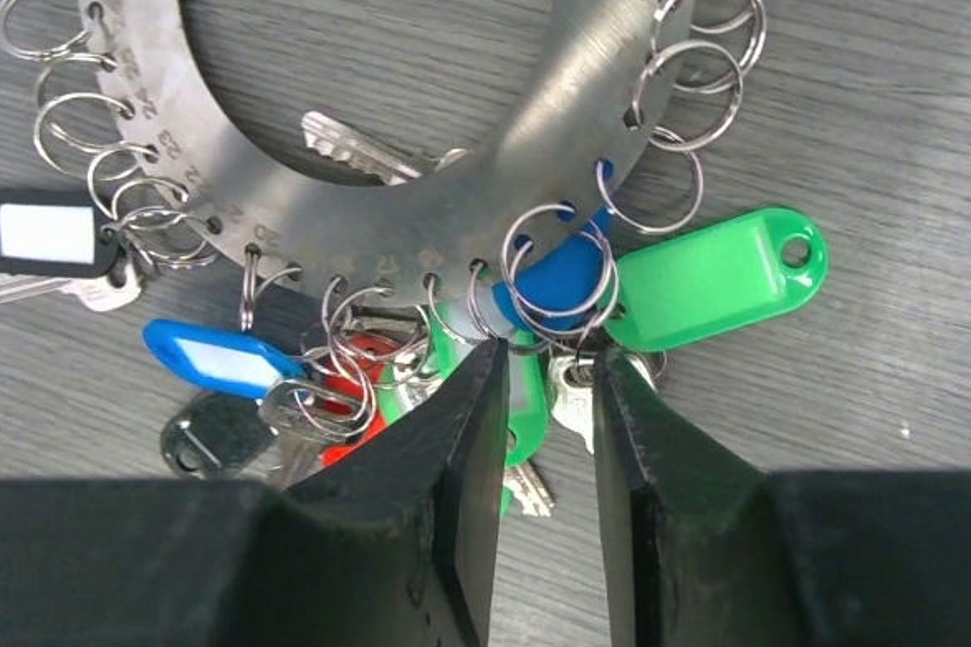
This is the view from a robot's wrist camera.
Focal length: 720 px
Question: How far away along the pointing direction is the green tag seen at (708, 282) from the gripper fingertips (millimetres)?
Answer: roughly 11 millimeters

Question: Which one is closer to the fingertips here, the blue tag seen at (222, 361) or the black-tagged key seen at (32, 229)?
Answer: the blue tag

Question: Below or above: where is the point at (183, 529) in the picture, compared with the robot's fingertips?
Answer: below

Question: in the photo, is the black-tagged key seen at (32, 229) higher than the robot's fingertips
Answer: yes

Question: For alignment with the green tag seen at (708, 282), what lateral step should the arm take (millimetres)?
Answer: right 33 millimeters

